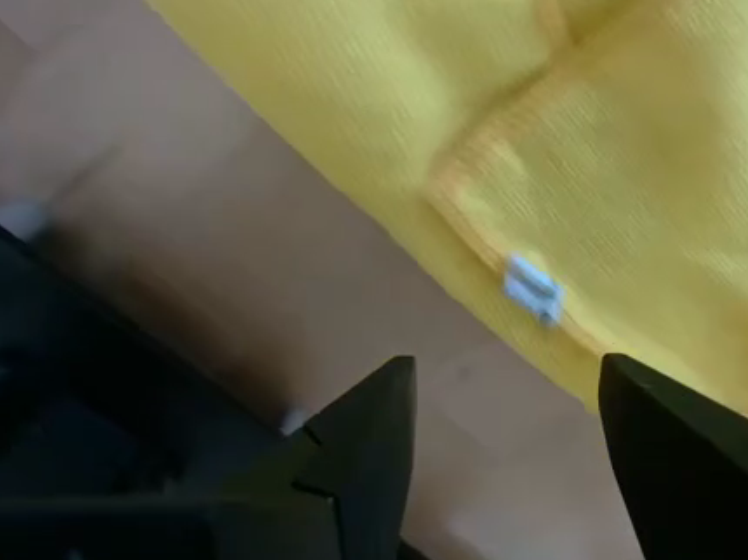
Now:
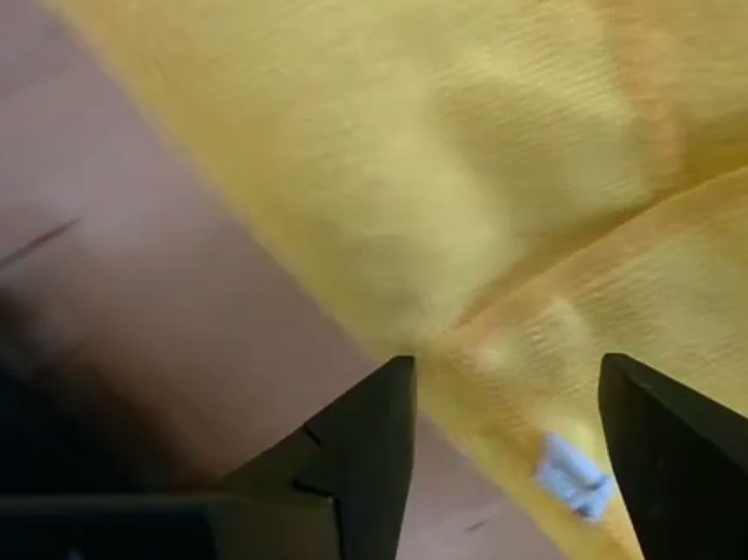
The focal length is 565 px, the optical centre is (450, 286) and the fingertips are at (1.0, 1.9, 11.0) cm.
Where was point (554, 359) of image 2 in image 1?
[507, 192]
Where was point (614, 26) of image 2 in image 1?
out of view
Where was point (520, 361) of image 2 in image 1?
[482, 196]
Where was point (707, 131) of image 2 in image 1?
[579, 2]
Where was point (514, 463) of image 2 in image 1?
[485, 286]
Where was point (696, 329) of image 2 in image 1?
[601, 155]
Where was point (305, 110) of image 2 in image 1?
[304, 17]
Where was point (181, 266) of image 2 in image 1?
[208, 179]
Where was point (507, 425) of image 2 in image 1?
[478, 252]
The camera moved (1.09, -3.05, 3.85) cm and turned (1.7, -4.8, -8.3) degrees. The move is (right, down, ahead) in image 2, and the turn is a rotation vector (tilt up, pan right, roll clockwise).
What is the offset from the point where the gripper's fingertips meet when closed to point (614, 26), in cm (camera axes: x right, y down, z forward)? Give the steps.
In image 1: out of view, so can't triangulate
Depth by eye ≈ 9.9 cm
Right of the camera = (x - centre x) × depth / focal length = (614 - 450) × 9.9 / 565 = 2.9 cm
Down from the camera = (y - centre y) × depth / focal length = (26 - 286) × 9.9 / 565 = -4.6 cm
From the fingertips = (right, down, depth) - fingertips = (2.9, -4.6, 9.9) - (1.0, 1.9, 11.0) = (1.9, -6.5, -1.1) cm
Would the fingertips close on that exact spot? no
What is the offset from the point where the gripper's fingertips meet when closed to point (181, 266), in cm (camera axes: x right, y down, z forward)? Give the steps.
In image 1: (208, 179)
Lens distortion: small
With the camera's turn undone = (208, 179) rotated by (-1.7, 4.8, 8.3) degrees = (279, 170)
Shift in x = 279 - 181 = 98 px
Pixels from centre = 279 - 450 = -171 px
Depth = (focal length × move right - pixels from centre × move ahead) / shift = (565 × 1.09 - (-171) × 3.85) / 98 = (615.85 - (-658.35)) / 98 = 1274.2 / 98 = 13.0 cm
Right of the camera = (x - centre x) × depth / focal length = (181 - 450) × 13.0 / 565 = -6.2 cm
Down from the camera = (y - centre y) × depth / focal length = (266 - 286) × 13.0 / 565 = -0.5 cm
From the fingertips = (right, down, depth) - fingertips = (-6.2, -0.5, 13.0) - (1.0, 1.9, 11.0) = (-7.2, -2.4, 2.0) cm
Would the fingertips close on that exact spot? no
